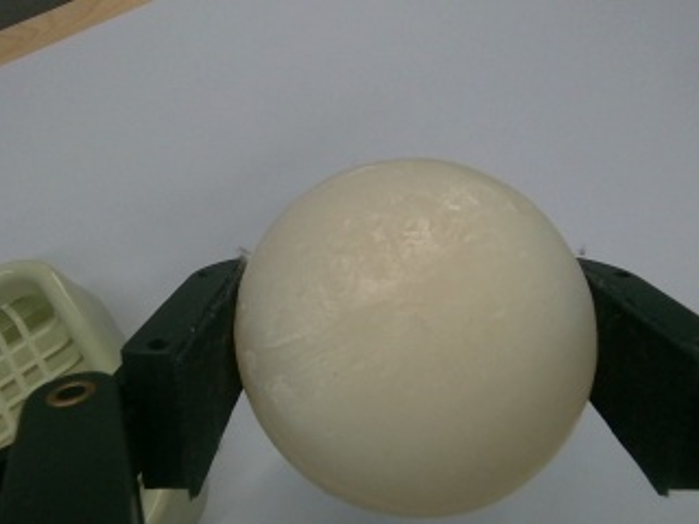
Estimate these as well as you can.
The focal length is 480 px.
* **estimated 3D distance, the point at [64, 332] to the point at [453, 313]:** 0.17 m
* **estimated 3D distance, the point at [575, 481] to the point at [92, 243]:** 0.23 m
* **estimated 3D distance, the point at [110, 219] to the point at [324, 326]:** 0.20 m
* **the point at [110, 219] depth (from camera):** 0.23 m
* **more remote of the point at [64, 332] and the point at [376, 472]:** The point at [64, 332]
* **the point at [575, 481] z distance from camera:** 0.17 m
* **measured depth of the point at [453, 313]:** 0.07 m
* **closer to viewer the point at [324, 326] vs the point at [92, 243]:** The point at [324, 326]
